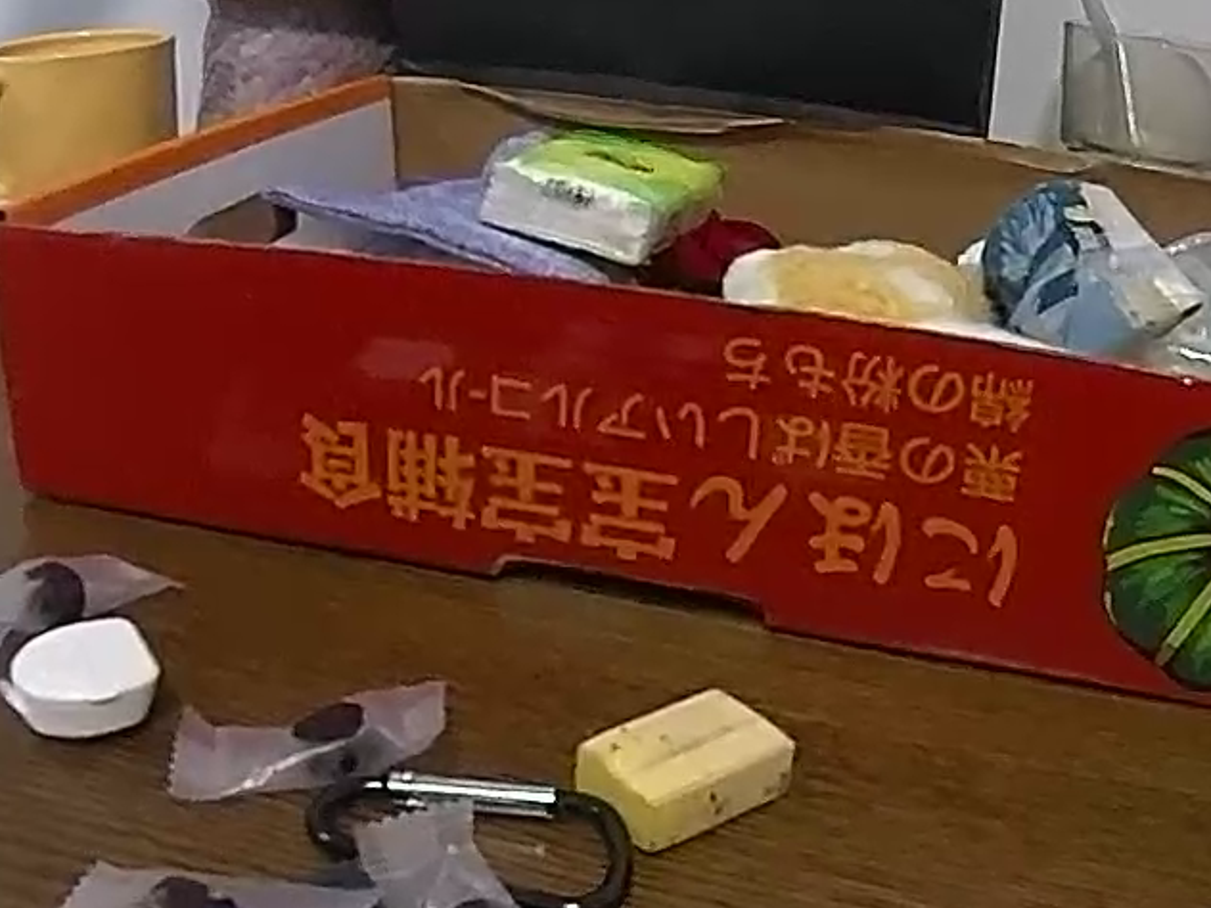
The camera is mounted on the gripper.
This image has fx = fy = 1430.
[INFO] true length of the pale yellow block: 3 cm
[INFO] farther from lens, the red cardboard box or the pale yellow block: the red cardboard box
